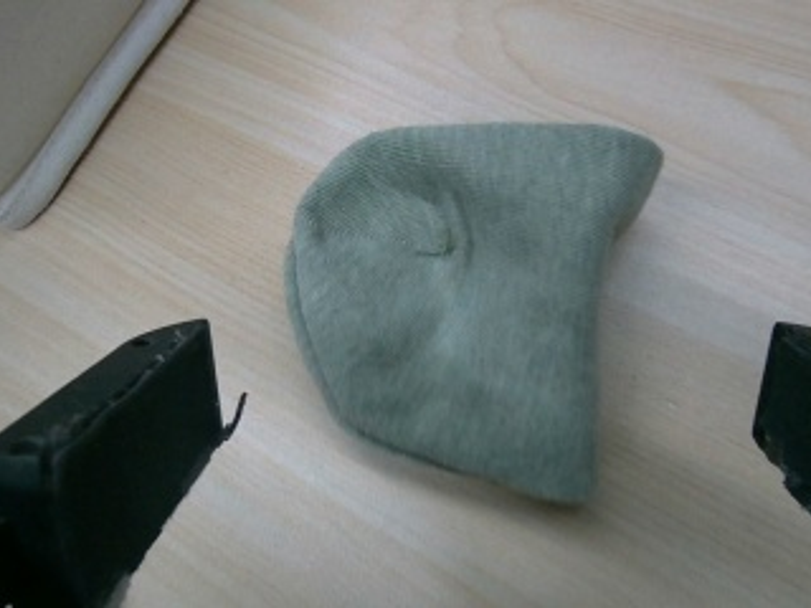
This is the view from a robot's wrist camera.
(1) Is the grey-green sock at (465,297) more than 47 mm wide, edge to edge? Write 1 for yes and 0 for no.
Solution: 1
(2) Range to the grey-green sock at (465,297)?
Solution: 12.5 cm or so.
